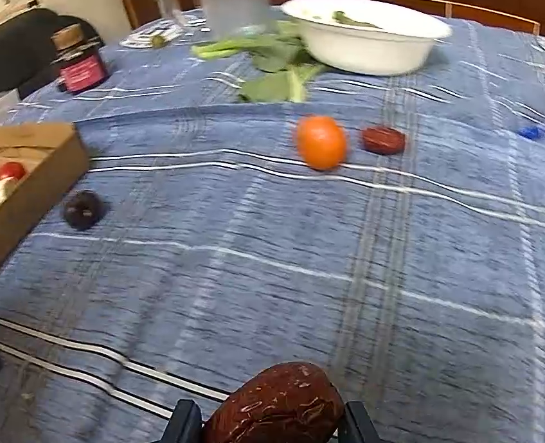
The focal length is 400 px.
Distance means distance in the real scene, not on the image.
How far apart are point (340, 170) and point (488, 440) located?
0.17 meters

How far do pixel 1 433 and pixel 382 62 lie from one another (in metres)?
0.37

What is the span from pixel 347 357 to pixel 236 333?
0.161 feet

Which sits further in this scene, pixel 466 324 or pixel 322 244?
pixel 322 244

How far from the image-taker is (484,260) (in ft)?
0.58

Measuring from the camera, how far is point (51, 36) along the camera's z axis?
3.621ft

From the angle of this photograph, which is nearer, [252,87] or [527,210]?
[527,210]

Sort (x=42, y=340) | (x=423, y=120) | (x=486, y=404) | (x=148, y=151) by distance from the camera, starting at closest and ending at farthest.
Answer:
(x=486, y=404) → (x=42, y=340) → (x=423, y=120) → (x=148, y=151)

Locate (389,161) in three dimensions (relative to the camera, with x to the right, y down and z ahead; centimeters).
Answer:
(7.3, -4.0, 24.2)

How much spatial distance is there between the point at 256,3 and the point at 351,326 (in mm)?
388

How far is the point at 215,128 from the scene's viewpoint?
298mm

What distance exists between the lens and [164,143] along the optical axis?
0.986 ft

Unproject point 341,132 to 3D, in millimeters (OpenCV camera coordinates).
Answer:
(40, -54, 229)

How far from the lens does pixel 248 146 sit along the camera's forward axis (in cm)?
27.1

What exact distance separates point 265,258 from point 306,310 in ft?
0.12

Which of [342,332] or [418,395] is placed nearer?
[418,395]

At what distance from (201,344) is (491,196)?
183 mm

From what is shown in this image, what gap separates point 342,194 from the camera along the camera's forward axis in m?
0.22

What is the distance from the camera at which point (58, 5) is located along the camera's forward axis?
1243 mm

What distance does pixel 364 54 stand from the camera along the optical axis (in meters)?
0.31

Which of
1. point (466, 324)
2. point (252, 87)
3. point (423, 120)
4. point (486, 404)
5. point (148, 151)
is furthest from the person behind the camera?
point (252, 87)

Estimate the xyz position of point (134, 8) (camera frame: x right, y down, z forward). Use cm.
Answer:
(-52.5, -87.2, 133.7)

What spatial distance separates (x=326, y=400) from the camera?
0.334ft
